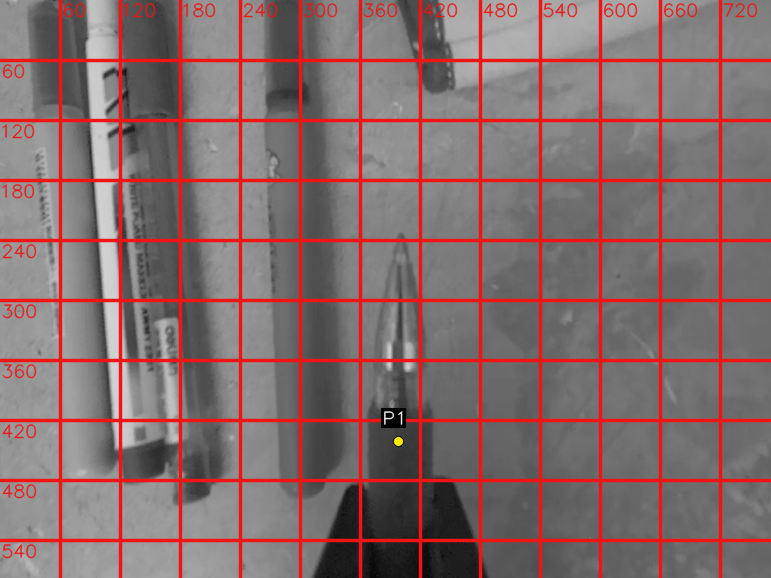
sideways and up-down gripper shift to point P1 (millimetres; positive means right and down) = +2, -26
